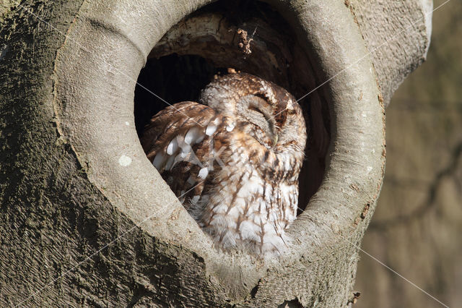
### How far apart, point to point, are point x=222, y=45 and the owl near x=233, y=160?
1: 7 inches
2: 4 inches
1

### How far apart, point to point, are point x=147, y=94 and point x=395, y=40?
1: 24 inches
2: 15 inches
2

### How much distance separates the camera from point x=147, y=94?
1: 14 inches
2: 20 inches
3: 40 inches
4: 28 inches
3

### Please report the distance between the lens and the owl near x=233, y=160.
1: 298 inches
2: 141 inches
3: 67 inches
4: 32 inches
4

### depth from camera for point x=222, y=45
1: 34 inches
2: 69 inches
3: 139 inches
1

